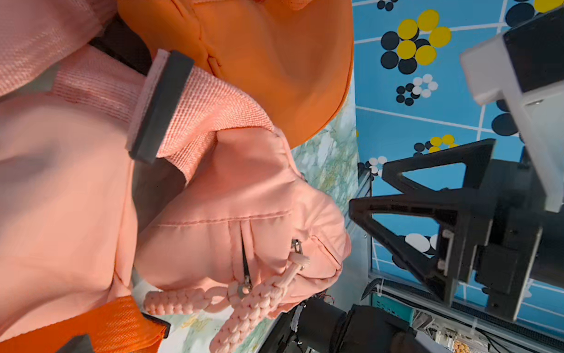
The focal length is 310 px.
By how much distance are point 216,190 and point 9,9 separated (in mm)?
120

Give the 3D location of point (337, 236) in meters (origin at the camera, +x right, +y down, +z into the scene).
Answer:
(0.035, 0.037, 0.214)

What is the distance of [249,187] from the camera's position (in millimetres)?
176

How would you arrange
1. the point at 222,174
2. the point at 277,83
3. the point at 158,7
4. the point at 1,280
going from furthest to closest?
the point at 277,83 → the point at 222,174 → the point at 158,7 → the point at 1,280

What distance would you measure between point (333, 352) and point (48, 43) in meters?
0.432

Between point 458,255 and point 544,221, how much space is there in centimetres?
4.9

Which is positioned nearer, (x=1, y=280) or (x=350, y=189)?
(x=1, y=280)

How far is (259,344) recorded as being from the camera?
1.349 ft

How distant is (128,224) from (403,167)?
0.221m

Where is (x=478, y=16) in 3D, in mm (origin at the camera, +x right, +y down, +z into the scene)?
(272, -212, 489)

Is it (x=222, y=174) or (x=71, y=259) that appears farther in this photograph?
(x=222, y=174)

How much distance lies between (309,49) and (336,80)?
0.052 meters

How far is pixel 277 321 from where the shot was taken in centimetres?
44.4

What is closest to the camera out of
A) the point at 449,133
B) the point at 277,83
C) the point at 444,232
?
the point at 444,232

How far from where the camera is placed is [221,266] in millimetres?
186

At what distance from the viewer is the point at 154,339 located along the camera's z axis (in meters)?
0.180

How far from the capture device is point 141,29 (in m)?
0.145

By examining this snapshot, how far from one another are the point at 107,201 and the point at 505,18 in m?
0.554

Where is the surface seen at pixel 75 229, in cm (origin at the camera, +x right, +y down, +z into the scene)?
(-9.2, 2.2, 12.6)

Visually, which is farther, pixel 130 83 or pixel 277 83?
pixel 277 83

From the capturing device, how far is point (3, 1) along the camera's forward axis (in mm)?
101

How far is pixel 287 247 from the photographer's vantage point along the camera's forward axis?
18.3cm

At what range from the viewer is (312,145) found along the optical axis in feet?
1.497
